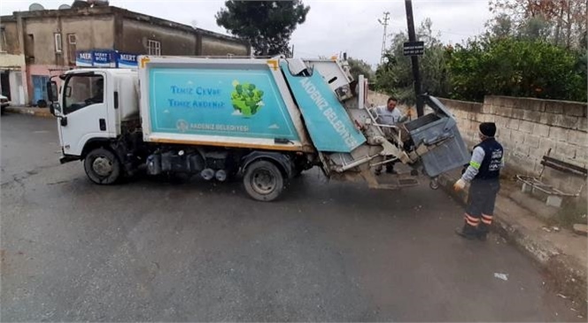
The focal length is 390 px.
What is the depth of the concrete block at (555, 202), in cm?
518.0
